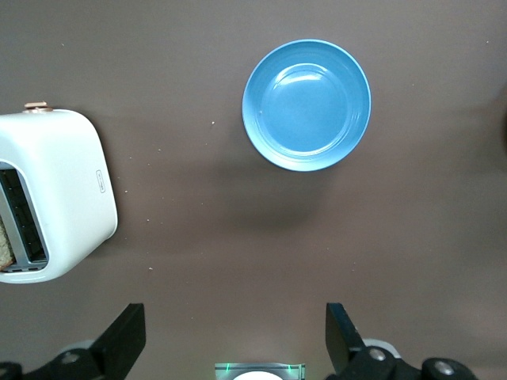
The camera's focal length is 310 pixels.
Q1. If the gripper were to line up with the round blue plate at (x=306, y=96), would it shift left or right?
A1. right

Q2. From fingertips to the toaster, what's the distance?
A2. around 33.9 centimetres

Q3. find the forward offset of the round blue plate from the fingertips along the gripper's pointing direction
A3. around 33.9 centimetres

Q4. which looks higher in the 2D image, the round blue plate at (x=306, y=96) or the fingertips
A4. the round blue plate at (x=306, y=96)

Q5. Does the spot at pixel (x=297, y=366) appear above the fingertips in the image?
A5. no

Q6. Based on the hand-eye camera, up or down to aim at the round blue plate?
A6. up

